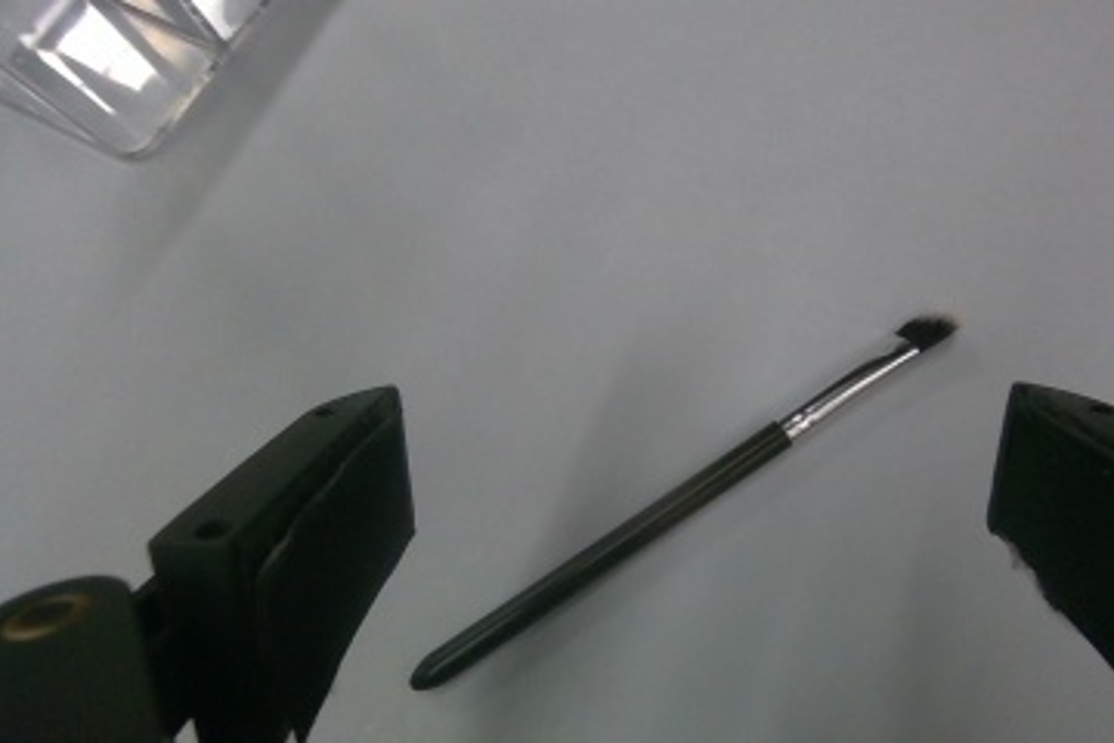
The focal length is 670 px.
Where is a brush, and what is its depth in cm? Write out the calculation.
Pixel: (688, 496)
Opposite edges: (413, 686), (942, 320)
Size in pixels = √((942 - 413)² + (686 - 320)²) = 643 px
True size ≈ 15.7 cm
Distance = focal length · true size / size in pixels = 670 · 15.7 / 643 = 16.4 cm
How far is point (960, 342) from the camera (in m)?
0.174
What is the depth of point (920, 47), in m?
0.197
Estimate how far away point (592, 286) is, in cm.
17.7
